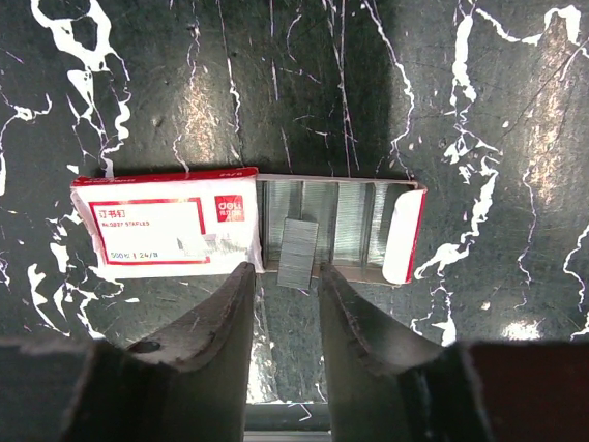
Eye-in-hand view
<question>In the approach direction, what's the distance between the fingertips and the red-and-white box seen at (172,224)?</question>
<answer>1.5 cm</answer>
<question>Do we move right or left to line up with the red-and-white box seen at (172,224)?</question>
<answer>Left</answer>
